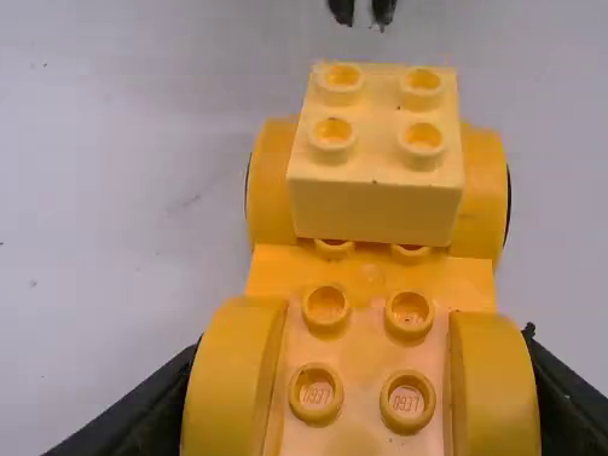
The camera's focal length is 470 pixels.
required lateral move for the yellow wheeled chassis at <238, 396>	left
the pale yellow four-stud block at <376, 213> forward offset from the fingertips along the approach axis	0.009 metres
